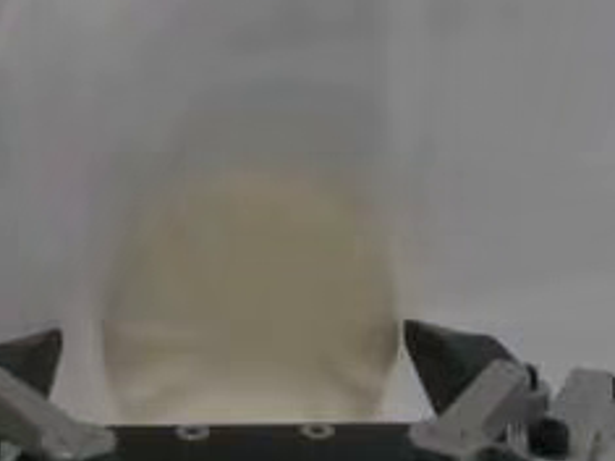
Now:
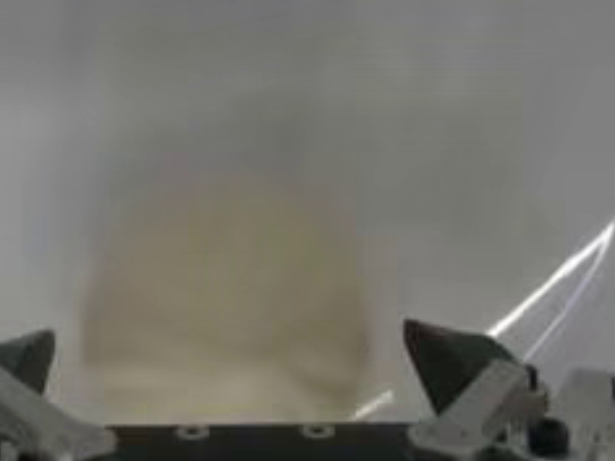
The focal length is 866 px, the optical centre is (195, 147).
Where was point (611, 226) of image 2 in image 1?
out of view
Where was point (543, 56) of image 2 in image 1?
out of view
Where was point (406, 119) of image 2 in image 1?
out of view
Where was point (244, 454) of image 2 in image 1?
on the gripper
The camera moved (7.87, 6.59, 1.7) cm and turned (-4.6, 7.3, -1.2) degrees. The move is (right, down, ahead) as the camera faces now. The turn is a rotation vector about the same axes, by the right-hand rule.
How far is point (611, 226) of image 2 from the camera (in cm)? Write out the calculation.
Same point in image 1: out of view, so can't triangulate
Depth ≈ 26.1 cm
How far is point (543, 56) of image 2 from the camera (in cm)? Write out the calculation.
Same point in image 1: out of view, so can't triangulate
Depth ≈ 24.7 cm
